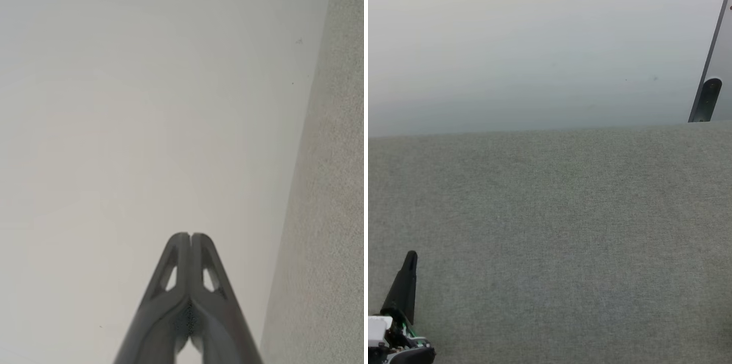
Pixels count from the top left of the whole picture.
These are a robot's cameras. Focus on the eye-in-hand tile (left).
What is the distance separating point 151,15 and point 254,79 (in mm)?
177

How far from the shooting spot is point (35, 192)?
59.9 cm

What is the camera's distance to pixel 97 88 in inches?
21.07

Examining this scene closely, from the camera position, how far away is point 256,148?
0.590 meters

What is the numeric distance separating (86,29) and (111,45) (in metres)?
0.038

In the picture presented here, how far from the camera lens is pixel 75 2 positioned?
1.595 ft

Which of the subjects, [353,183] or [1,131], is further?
[1,131]

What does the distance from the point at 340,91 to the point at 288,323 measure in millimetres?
250

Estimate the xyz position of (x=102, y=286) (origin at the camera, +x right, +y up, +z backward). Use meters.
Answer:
(-0.147, -0.197, -0.679)

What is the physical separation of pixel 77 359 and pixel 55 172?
1.354 feet

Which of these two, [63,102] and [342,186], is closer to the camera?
[342,186]

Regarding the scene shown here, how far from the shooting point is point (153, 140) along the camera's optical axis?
573mm

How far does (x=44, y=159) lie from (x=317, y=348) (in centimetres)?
46.7

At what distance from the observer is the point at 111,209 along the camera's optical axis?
618mm

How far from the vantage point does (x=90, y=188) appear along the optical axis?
0.602 meters

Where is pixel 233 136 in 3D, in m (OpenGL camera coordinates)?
(0.083, 0.073, -0.579)

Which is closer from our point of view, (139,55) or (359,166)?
(359,166)

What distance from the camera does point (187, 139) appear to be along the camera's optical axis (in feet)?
1.891

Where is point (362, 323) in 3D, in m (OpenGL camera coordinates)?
(0.118, -0.092, -0.233)

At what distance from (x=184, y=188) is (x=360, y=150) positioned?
387mm

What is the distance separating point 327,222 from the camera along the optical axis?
292 millimetres
